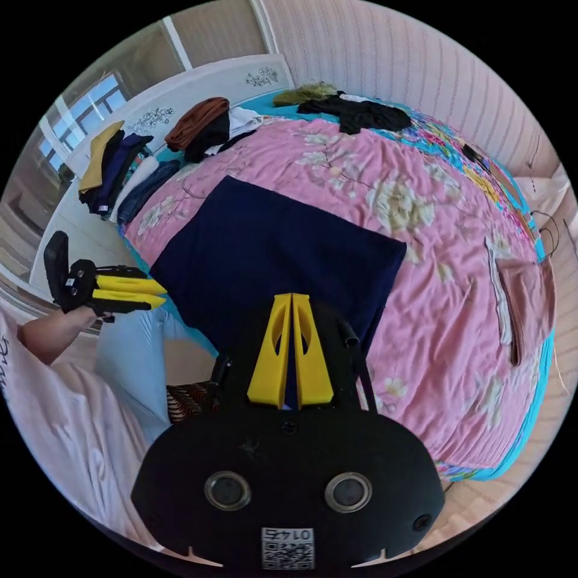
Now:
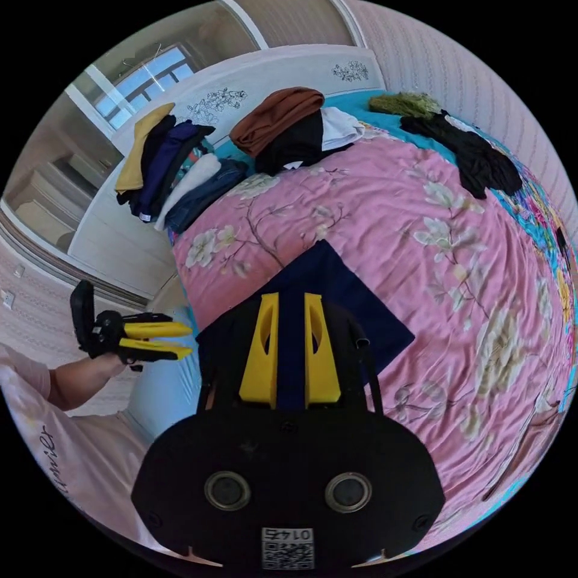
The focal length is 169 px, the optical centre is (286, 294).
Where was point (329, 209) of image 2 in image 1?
[236, 166]
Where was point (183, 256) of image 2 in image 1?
[135, 231]
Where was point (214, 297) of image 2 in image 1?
[162, 239]
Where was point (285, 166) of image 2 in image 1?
[206, 152]
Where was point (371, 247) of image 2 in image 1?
[265, 173]
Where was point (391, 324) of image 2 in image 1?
[284, 200]
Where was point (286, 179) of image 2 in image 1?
[208, 161]
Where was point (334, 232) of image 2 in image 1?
[240, 174]
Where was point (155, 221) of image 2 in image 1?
[110, 213]
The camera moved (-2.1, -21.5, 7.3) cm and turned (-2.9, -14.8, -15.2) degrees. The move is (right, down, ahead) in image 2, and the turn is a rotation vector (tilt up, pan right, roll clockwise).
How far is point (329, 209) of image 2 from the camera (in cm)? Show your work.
In image 1: (236, 166)
Lens distortion: too large to triangulate
Estimated depth: about 28.2 cm
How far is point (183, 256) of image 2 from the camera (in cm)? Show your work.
In image 1: (135, 231)
Lens distortion: too large to triangulate
Estimated depth: about 38.4 cm
